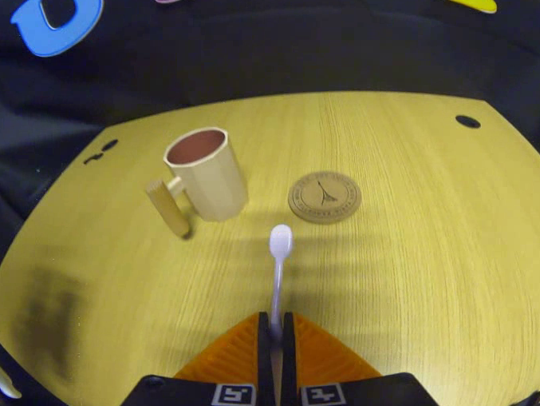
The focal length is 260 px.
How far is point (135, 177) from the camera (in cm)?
41.2
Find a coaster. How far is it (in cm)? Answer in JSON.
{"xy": [323, 193], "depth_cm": 30.4}
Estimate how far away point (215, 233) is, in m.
0.294
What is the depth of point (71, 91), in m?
0.466
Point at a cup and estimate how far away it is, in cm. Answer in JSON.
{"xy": [213, 197], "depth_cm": 27.3}
